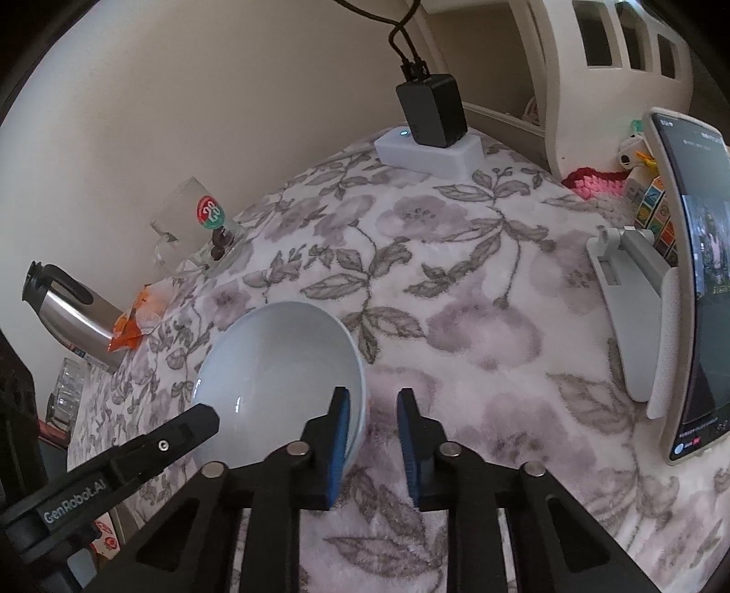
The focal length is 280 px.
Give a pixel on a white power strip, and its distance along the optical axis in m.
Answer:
(429, 151), 0.221 m

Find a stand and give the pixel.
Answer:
(668, 342)

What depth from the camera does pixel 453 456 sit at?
0.248ft

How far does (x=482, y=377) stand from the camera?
13.9cm

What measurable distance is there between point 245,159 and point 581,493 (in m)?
0.52

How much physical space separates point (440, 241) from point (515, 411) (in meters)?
0.13

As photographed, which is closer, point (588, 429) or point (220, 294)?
point (588, 429)

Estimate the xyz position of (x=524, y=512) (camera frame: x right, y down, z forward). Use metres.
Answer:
(0.042, 0.052, 0.055)

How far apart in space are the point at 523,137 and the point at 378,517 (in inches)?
14.48

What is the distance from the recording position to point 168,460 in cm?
9.8

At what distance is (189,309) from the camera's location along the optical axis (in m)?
0.31

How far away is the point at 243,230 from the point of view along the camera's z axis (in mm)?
329

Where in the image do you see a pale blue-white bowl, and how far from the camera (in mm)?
[278,361], 165 mm

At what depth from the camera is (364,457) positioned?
5.64 inches

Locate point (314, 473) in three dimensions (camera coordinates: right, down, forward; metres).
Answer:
(-0.016, 0.043, 0.070)

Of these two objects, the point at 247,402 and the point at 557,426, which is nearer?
the point at 557,426

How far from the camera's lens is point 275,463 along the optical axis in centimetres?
6.9

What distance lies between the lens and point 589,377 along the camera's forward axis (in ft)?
0.37

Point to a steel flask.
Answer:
(69, 310)

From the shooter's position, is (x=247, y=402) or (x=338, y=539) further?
(x=247, y=402)

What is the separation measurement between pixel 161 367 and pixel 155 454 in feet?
0.83
